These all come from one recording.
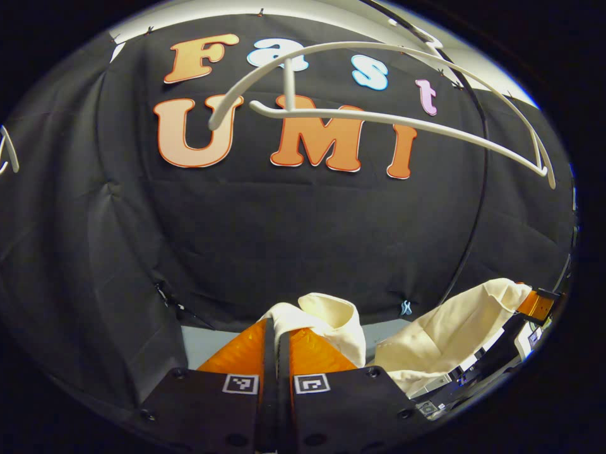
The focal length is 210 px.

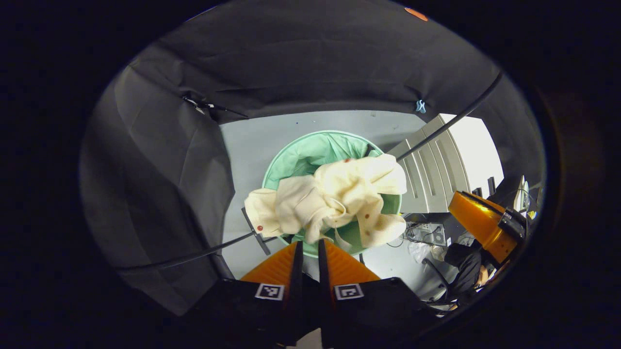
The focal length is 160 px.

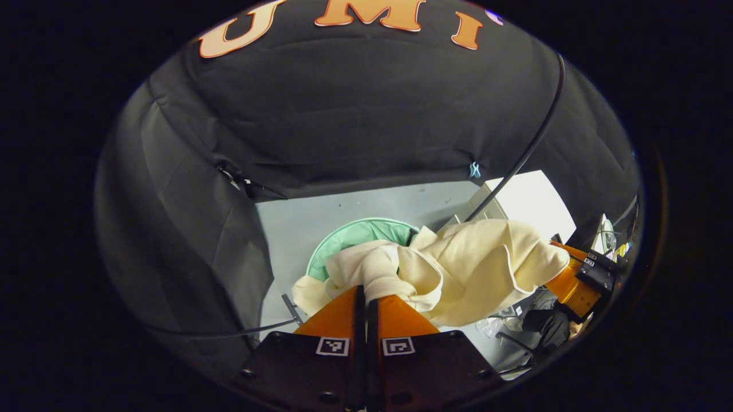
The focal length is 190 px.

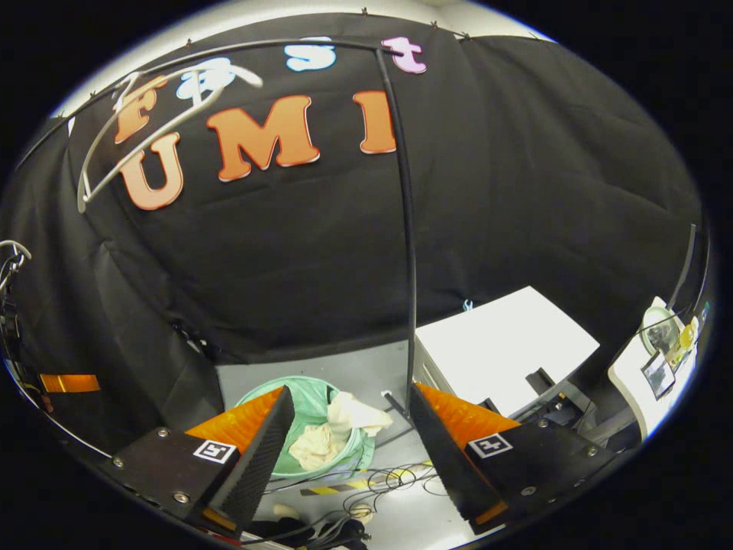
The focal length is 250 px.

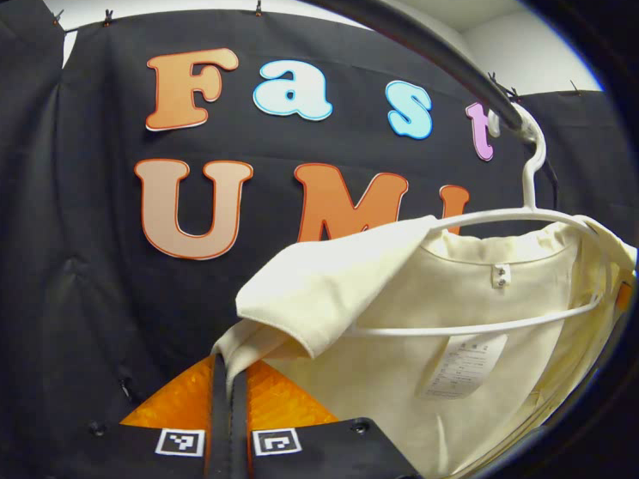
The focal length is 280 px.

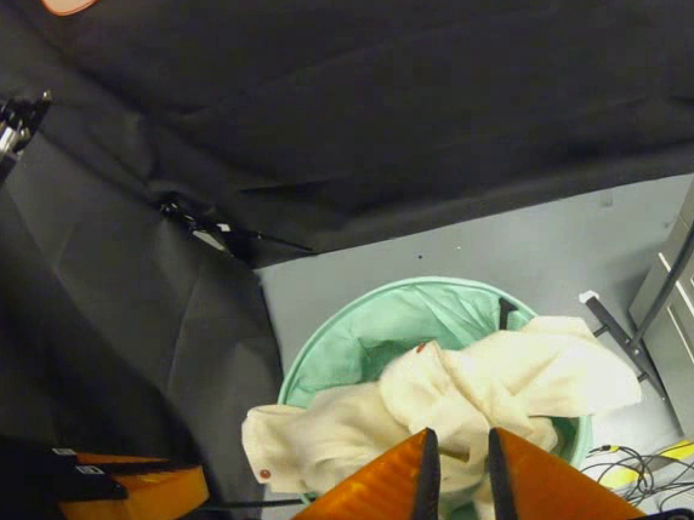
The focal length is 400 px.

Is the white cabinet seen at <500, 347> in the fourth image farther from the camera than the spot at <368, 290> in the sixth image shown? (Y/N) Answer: N
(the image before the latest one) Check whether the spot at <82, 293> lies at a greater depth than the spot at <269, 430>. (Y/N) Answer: Y
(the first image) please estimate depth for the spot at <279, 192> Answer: about 79.7 cm
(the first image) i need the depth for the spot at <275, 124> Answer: about 66.2 cm
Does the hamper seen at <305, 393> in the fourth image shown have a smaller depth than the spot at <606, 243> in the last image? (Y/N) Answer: Y
